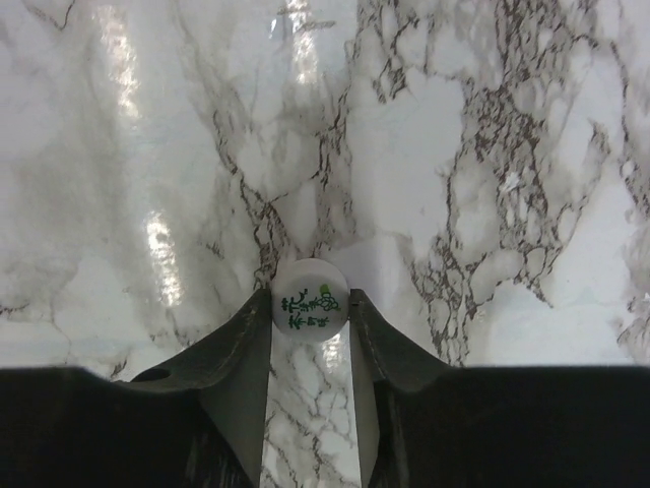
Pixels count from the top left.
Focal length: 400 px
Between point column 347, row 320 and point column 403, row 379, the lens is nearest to point column 403, row 379.
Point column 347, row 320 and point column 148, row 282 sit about 7.5 cm from each other.
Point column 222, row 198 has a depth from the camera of 14.2 cm.
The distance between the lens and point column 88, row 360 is 15.6 cm.
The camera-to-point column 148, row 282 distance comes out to 14.8 cm.
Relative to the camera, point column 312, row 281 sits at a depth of 14.0 cm.
